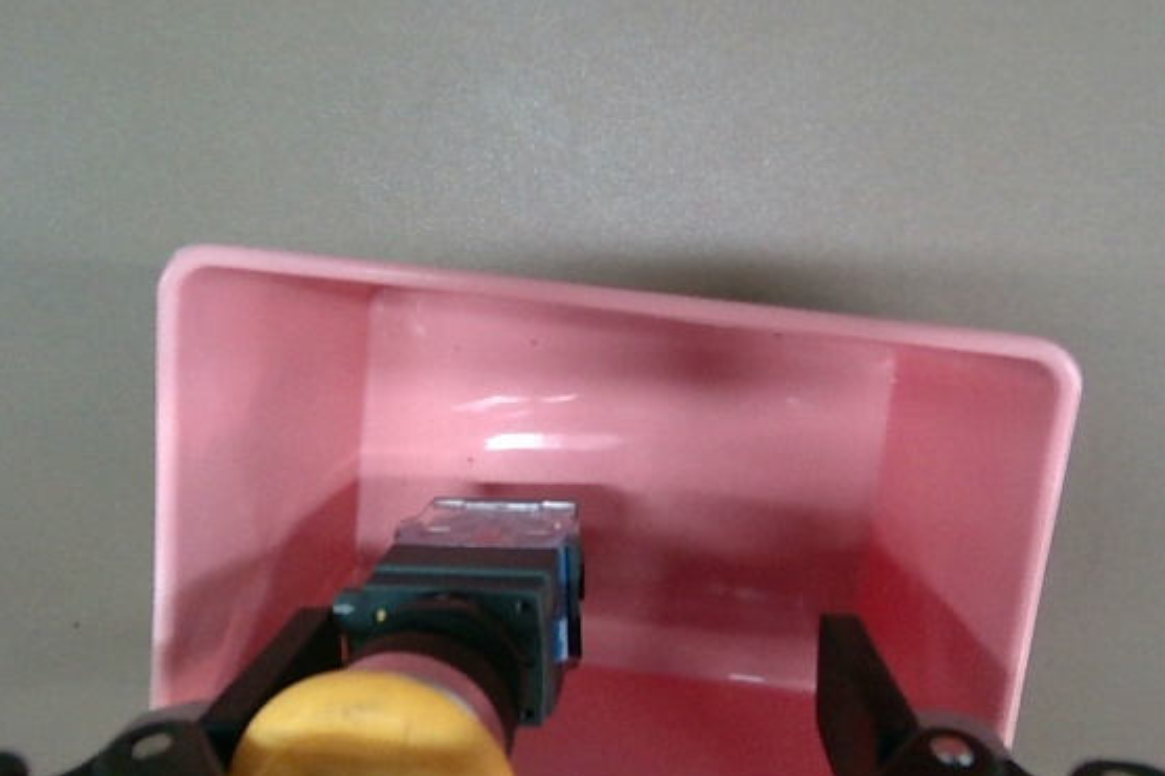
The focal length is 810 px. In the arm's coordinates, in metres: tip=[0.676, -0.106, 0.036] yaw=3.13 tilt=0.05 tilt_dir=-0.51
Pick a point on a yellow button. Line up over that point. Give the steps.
Yellow button: at (384, 768)
Spot straight below the gripper: (586, 634)
Gap right in the image ~ -0.020 m
Gap up in the image ~ 0.011 m, ignoring height (the point only appears below the landing spot because of the viewpoint)
Image right, in the arm's axes = (cos(yaw), sin(yaw)) = (cos(3.13), sin(3.13)) = (-1.000, 0.012)
Image up, in the arm's axes = (-sin(yaw), cos(yaw)) = (-0.012, -1.000)
Move = gap right * image right + gap up * image up = -0.020 * (-1.000, 0.012) + 0.011 * (-0.012, -1.000) = (0.020, -0.011) m
New position = tip + move = (0.676, -0.106) + (0.020, -0.011) = (0.696, -0.117) m
Length of the move = sqrt(0.020**2 + (-0.011)**2) = 0.023 m
Lined up before moving (within 0.02 m)? 0.023 >= 0.02, so no
